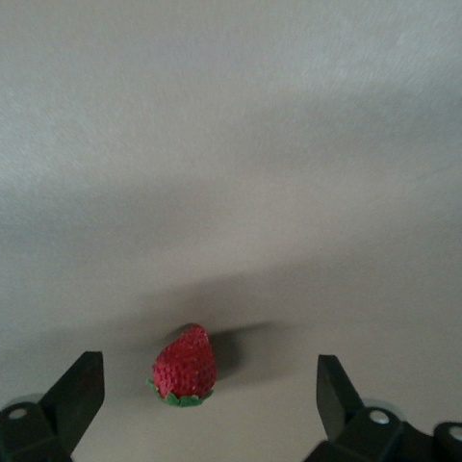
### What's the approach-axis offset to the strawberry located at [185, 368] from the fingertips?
About 0.7 cm, forward only.

